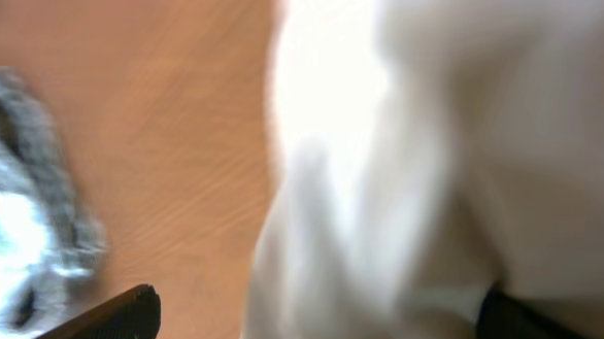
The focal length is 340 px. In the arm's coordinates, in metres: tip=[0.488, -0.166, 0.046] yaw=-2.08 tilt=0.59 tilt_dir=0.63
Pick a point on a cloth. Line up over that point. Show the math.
Cloth: at (461, 107)
Where the gripper would land: (383, 247)
Gap right in the image ~ 0.025 m
Gap up in the image ~ 0.055 m
Image right, in the arm's axes = (cos(yaw), sin(yaw)) = (cos(-2.08), sin(-2.08)) = (-0.487, -0.873)
Image up, in the arm's axes = (-sin(yaw), cos(yaw)) = (0.873, -0.487)
Move = gap right * image right + gap up * image up = 0.025 * (-0.487, -0.873) + 0.055 * (0.873, -0.487) = (0.036, -0.049) m
Goal = tip + move = (0.488, -0.166) + (0.036, -0.049) = (0.524, -0.215) m
Distance to move = sqrt(0.036**2 + (-0.049)**2) = 0.061 m
Already lined up (within 0.02 m)? 0.061 >= 0.02, so no
